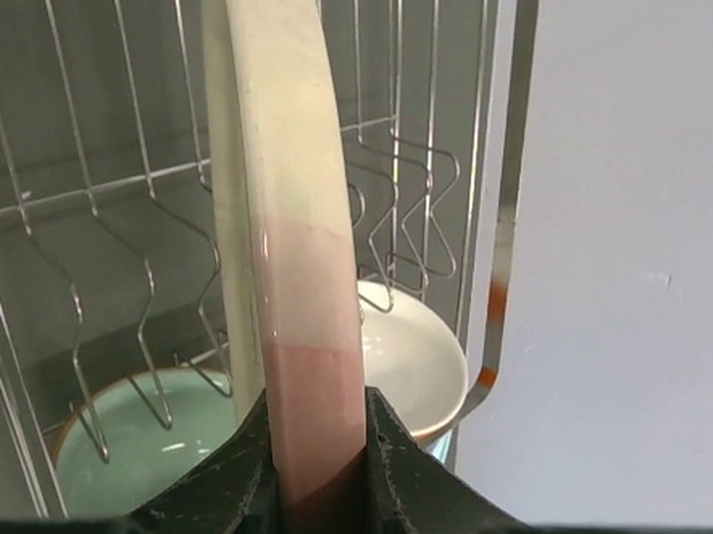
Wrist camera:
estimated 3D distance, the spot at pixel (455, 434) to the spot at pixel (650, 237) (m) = 0.31
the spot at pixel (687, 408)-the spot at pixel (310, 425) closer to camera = spot at pixel (310, 425)
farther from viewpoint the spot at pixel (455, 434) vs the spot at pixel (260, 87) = spot at pixel (455, 434)
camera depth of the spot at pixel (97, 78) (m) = 0.30
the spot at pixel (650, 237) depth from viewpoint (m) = 0.50
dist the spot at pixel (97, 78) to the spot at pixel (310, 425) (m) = 0.26
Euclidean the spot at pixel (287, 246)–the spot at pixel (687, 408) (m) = 0.52
